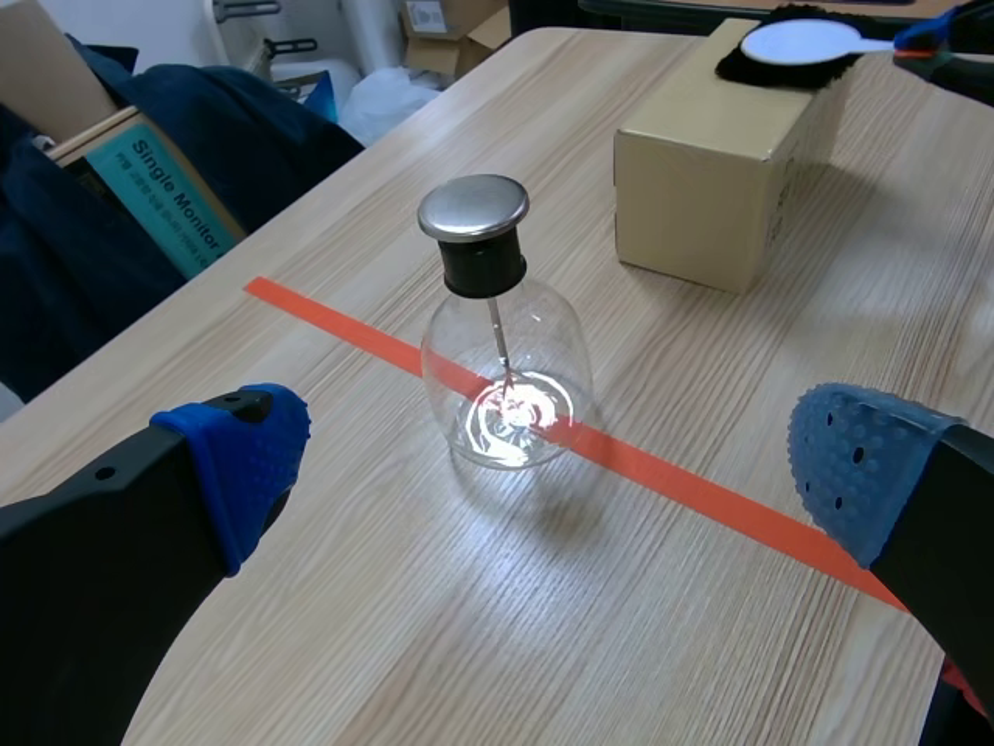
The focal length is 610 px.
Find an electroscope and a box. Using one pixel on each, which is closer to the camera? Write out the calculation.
Electroscope: at (505, 375), depth ≈ 31.3 cm
Box: at (699, 173), depth ≈ 36.6 cm
Compare the depths: 31.3 < 36.6
Closer to the camera: electroscope
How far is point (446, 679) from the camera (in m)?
0.288
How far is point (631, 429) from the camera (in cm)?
36.0
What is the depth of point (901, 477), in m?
0.085
